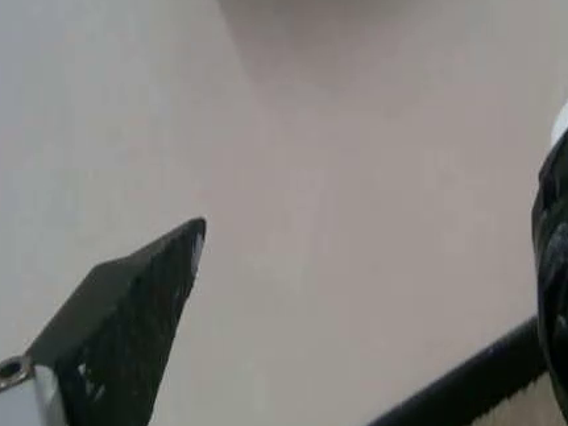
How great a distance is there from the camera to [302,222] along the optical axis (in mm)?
386

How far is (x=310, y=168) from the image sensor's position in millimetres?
379

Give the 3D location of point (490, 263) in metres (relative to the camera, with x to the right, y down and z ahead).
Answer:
(0.210, 0.038, 0.410)

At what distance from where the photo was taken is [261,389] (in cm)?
40.8

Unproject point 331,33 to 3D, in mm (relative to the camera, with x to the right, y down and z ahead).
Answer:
(41, -113, 363)

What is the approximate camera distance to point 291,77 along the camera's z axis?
1.199 feet

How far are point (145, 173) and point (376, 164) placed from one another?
19.7 centimetres

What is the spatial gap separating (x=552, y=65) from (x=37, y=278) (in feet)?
1.568

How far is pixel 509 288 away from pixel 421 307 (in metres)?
0.098

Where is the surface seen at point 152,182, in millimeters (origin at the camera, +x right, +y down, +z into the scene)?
(-107, -18, 367)

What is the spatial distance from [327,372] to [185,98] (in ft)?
0.750

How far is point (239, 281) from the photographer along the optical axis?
1.274 ft

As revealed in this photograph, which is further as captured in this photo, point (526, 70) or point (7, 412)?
point (526, 70)

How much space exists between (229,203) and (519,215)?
284 millimetres

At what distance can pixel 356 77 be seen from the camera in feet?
1.214

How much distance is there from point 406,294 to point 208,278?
0.188 metres

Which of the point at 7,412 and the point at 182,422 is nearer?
the point at 7,412

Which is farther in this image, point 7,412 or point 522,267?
point 522,267

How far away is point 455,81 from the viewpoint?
378mm

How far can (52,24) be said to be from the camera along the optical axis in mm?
341

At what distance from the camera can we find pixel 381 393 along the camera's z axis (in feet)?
1.389
